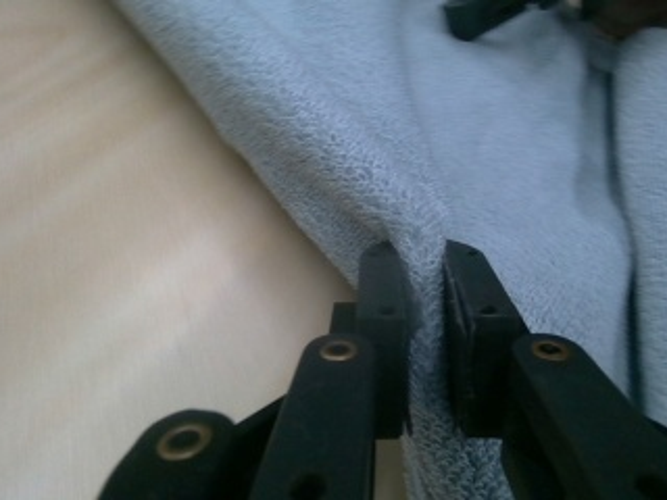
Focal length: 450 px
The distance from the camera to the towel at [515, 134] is 18 cm.
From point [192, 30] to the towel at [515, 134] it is 13 cm.
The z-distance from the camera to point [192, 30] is 12 cm.
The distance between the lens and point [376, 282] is 9 cm.
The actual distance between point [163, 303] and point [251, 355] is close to 3 cm.
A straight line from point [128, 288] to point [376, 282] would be 8 cm long.
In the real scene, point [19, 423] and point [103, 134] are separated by 9 cm, point to point.
